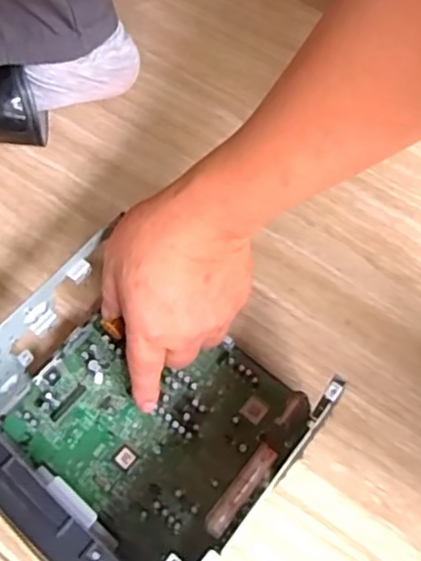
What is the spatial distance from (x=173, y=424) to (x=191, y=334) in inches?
3.42

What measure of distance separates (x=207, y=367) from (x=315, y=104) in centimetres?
23.4

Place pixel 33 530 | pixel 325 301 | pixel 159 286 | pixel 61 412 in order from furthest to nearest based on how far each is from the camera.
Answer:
pixel 325 301 > pixel 61 412 > pixel 159 286 > pixel 33 530

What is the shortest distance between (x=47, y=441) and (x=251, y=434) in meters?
0.142

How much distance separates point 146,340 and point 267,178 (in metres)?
0.129

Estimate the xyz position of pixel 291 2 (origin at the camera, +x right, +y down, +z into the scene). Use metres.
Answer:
(0.089, -0.303, 0.647)

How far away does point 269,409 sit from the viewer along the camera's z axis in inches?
17.79

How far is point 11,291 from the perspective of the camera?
50.7cm

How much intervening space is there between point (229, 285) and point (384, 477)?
17.9 cm

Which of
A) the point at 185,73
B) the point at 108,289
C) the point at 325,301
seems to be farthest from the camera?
the point at 185,73

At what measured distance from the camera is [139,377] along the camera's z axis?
0.412 meters

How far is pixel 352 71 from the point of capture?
277 mm

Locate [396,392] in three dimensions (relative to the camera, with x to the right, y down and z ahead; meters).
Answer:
(0.136, 0.081, 0.470)

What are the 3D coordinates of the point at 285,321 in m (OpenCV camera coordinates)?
(0.059, 0.031, 0.492)

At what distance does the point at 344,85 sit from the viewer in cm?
28.2

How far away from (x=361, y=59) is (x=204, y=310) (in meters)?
0.174

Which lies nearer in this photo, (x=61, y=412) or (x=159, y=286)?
(x=159, y=286)

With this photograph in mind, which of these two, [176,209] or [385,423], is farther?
[385,423]

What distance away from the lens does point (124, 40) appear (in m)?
0.537

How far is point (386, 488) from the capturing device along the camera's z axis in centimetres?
44.0

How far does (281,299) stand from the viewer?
499 mm

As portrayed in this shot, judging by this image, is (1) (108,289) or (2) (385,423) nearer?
(1) (108,289)

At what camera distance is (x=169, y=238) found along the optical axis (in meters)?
0.355
